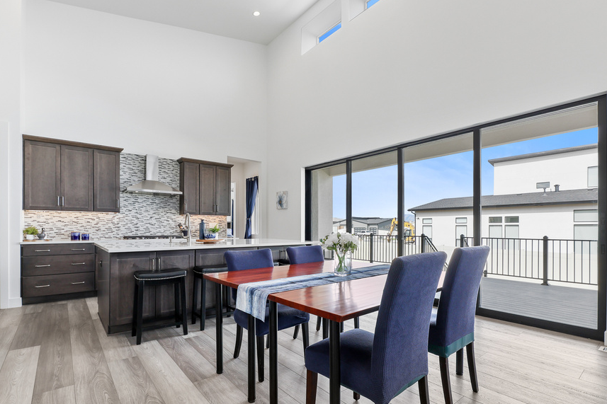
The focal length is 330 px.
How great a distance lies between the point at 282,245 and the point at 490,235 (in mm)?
2542

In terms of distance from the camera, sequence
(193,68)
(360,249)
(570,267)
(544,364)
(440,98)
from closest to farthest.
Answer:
1. (544,364)
2. (570,267)
3. (440,98)
4. (360,249)
5. (193,68)

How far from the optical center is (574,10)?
9.74ft

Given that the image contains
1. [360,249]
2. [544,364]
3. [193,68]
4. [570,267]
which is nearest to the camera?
[544,364]

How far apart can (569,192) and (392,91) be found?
256 cm

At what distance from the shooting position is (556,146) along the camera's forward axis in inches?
127

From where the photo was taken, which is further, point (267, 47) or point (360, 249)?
point (267, 47)

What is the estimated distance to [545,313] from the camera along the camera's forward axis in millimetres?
3257

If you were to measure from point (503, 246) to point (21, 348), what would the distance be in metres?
4.88

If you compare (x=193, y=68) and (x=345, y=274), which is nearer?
(x=345, y=274)

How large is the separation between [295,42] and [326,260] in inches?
198

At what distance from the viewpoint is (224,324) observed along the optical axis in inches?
143

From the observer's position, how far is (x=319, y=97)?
6.15 m

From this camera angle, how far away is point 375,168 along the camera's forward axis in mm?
5288

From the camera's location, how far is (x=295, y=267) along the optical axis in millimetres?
2814

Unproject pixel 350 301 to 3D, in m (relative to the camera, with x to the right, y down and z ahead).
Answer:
(0.24, 0.51, 1.63)

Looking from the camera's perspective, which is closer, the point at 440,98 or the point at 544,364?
the point at 544,364

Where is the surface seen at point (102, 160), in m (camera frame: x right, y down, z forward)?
(-3.32, -0.67, 5.62)

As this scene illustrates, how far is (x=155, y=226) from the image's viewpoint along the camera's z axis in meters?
6.32

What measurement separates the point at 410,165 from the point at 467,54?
154 centimetres

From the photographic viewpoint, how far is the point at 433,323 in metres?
1.89

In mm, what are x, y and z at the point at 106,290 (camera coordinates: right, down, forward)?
(-1935, 878, 3312)

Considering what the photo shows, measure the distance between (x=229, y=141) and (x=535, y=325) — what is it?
243 inches
